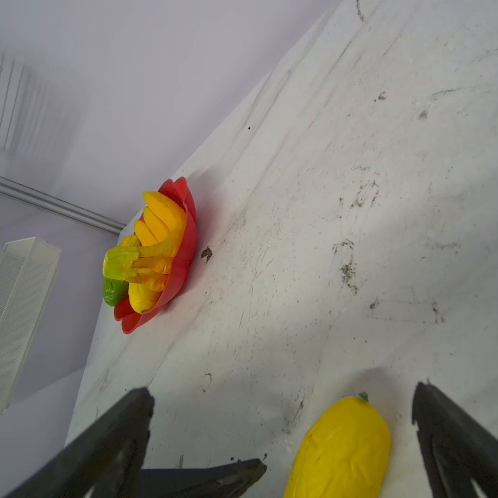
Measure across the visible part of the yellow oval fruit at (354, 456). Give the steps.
True size ≈ 4.8 cm
Edges: (303, 442), (387, 466)
Size in pixels = √((387 - 303)² + (466 - 442)²) = 87 px
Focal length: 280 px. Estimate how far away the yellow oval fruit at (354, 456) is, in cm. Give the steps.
Depth = focal length × true size / size in pixels = 280 × 4.8 / 87 = 15.4 cm
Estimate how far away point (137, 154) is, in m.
0.663
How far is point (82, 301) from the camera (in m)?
0.776
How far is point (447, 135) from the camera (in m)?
0.215
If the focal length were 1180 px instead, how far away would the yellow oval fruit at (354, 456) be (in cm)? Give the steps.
Depth = focal length × true size / size in pixels = 1180 × 4.8 / 87 = 65.1 cm
